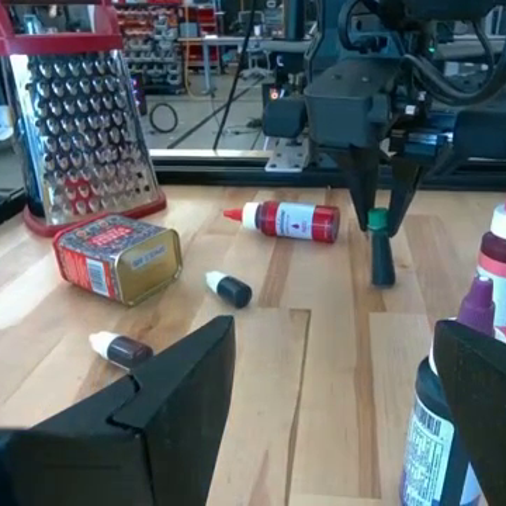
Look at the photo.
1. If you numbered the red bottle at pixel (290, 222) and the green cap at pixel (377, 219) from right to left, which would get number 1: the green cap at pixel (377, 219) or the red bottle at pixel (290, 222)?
The green cap.
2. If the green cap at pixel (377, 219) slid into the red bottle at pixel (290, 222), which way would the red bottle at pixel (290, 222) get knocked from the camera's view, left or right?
Left.
